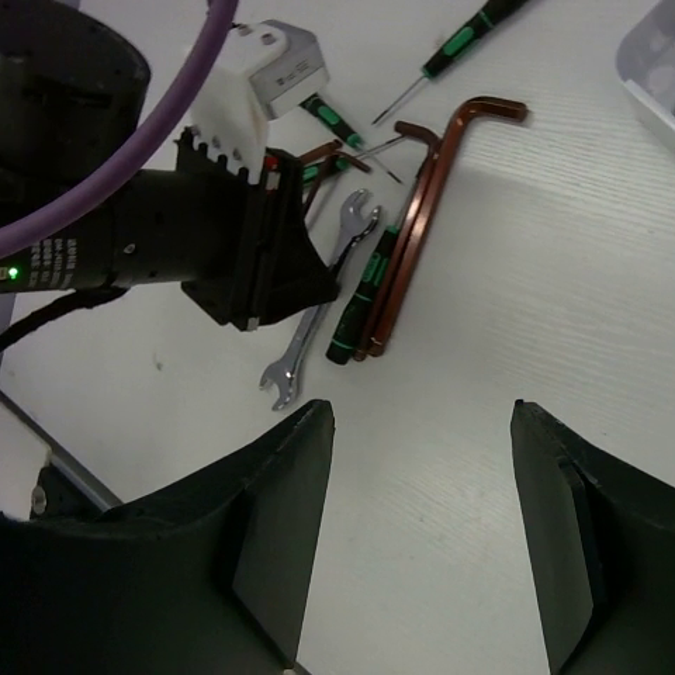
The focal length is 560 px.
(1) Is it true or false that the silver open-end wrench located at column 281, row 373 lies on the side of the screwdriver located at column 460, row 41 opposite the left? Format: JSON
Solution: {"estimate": "false"}
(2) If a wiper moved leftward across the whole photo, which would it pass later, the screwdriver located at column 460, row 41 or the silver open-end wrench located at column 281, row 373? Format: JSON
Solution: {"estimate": "the silver open-end wrench"}
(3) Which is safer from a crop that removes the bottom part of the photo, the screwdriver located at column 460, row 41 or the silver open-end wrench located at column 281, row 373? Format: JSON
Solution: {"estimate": "the screwdriver"}
